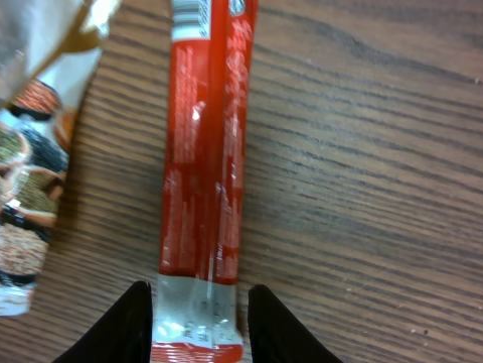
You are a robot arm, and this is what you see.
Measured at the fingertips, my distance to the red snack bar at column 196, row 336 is 2.7 centimeters.
